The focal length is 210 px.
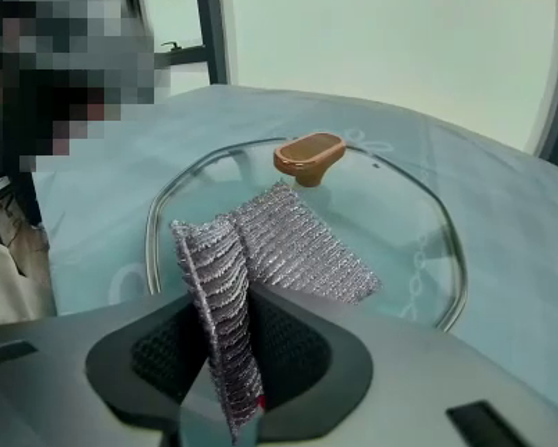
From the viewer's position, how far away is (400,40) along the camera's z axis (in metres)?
0.62

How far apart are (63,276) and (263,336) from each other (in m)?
0.18

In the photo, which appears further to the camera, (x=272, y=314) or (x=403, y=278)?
(x=403, y=278)

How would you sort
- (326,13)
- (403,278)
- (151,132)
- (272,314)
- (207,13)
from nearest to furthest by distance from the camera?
(272,314) → (403,278) → (151,132) → (326,13) → (207,13)

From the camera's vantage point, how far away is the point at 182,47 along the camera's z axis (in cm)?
105.3

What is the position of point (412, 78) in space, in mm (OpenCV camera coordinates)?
(591, -557, 699)

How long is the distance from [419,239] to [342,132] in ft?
0.83

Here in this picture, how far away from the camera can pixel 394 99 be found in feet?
2.59

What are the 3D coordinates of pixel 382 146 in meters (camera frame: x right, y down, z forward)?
(0.180, -0.123, 0.335)

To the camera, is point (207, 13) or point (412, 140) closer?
point (412, 140)

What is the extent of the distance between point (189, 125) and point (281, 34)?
0.87 metres

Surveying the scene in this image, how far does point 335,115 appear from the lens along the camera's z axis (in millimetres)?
442

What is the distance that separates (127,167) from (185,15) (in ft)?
4.81

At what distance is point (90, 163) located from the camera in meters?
0.26

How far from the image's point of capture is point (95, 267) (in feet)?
0.47

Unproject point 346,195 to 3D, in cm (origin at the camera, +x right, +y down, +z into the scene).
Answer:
(7.7, -3.1, 23.9)

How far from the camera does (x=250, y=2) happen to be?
71.9 cm

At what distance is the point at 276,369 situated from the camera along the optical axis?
92 millimetres

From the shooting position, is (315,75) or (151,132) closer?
(151,132)

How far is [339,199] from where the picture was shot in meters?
0.23

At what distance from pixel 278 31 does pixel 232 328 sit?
47.92 inches

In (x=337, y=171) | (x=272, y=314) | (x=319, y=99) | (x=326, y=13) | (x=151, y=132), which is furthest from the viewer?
(x=326, y=13)

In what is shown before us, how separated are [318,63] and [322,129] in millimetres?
741
